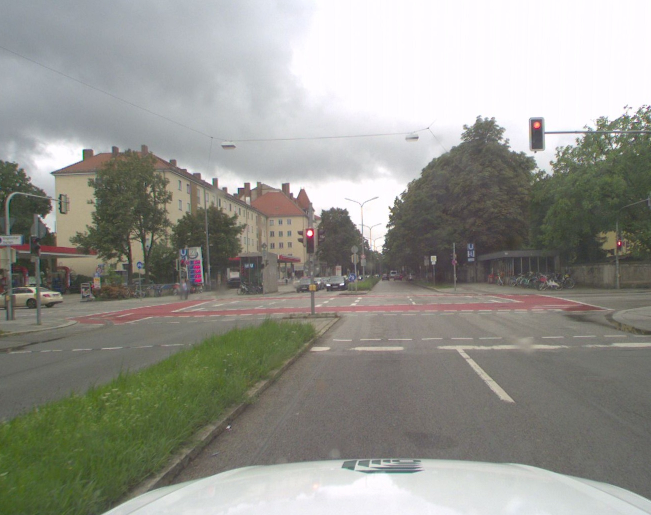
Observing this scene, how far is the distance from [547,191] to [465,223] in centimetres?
1905

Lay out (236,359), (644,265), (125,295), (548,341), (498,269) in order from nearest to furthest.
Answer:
(236,359) → (548,341) → (644,265) → (125,295) → (498,269)

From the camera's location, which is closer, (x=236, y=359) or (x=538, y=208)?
(x=236, y=359)

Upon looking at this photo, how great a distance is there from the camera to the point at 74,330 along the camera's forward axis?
16936 mm

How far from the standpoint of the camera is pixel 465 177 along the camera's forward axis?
174 feet

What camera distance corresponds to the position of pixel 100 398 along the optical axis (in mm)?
4959

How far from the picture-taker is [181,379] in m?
5.54

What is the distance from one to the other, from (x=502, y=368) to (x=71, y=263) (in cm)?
7288

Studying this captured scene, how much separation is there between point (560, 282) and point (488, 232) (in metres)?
19.6

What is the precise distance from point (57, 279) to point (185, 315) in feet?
158

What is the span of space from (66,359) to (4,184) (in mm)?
71641

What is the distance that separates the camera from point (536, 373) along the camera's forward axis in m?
6.88

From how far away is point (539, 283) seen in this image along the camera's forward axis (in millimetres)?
34538

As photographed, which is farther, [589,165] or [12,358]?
[589,165]

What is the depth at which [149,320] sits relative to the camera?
20.1m

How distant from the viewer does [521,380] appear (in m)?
6.46

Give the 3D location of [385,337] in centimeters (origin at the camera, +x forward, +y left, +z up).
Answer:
(1137, -150, -188)

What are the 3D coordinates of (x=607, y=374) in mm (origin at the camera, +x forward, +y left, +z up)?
(6594, -4123, -1680)

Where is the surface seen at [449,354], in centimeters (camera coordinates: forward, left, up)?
(867, -234, -177)

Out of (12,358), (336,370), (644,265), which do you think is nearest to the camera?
(336,370)

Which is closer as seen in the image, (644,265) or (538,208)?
(644,265)

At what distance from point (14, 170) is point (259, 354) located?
79.1m

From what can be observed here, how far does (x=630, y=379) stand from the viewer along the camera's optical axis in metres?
6.21
